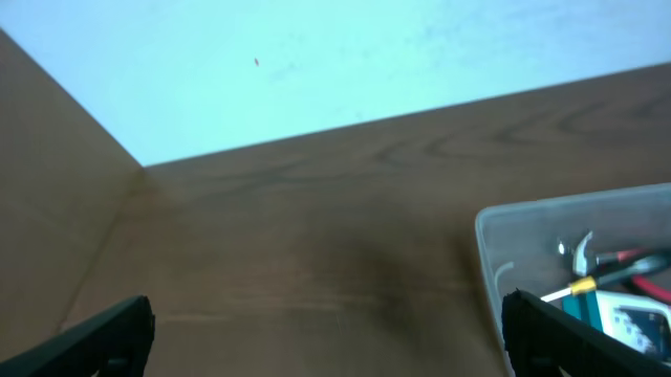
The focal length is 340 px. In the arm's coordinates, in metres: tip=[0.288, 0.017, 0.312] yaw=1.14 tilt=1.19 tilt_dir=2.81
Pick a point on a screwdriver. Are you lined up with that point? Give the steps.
Screwdriver: at (655, 262)
Spot straight below the gripper: below the picture
Error right in the picture ≈ 0.262 m
Error up in the picture ≈ 0.132 m
Picture right, in the arm's axes = (cos(yaw), sin(yaw)) = (cos(1.14), sin(1.14)) = (0.418, 0.909)
Picture up, in the arm's axes = (-sin(yaw), cos(yaw)) = (-0.909, 0.418)
Move = error right × picture right + error up × picture up = 0.262 × (0.418, 0.909) + 0.132 × (-0.909, 0.418) = (-0.010, 0.293) m
Target = tip + move = (0.288, 0.017) + (-0.010, 0.293) = (0.278, 0.310) m
Length of the move = √((-0.010)² + 0.293²) = 0.293 m
Lined up (within 0.02 m)? 0.293 ≥ 0.02, so no
